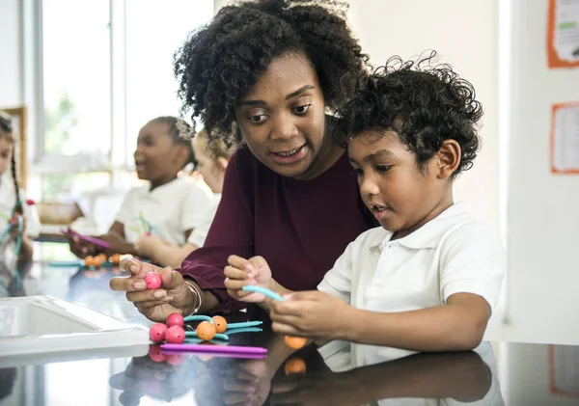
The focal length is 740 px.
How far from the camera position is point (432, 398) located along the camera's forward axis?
2.12 feet

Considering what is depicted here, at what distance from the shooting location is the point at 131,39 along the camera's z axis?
15.5 feet

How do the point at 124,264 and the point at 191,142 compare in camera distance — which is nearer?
the point at 124,264

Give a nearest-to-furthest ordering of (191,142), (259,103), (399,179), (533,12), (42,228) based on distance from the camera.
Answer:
(399,179) < (259,103) < (533,12) < (191,142) < (42,228)

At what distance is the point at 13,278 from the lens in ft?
6.31

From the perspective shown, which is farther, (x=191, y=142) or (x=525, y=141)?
(x=191, y=142)

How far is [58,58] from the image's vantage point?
5.22 metres

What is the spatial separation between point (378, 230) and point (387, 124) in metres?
0.20

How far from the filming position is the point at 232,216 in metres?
1.50

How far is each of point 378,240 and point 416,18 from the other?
197 cm

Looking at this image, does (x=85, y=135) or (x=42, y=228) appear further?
(x=85, y=135)

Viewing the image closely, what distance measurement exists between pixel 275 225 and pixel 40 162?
13.6 ft

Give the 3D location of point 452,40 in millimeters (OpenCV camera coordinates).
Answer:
(620, -618, 2828)

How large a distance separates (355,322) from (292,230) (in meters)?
0.67

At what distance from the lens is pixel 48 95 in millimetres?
5301

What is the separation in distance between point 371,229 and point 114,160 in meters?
3.70

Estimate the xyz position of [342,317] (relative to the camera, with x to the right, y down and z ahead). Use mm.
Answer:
(56, 122, 785)

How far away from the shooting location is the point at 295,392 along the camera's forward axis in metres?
0.67

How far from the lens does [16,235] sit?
286 cm

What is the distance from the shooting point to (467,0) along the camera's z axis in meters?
2.78

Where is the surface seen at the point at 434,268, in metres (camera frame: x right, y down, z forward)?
(0.20, 0.09, 1.01)

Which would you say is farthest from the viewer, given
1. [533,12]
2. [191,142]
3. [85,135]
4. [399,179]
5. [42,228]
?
[85,135]

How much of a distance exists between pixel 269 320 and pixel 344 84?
0.49 metres
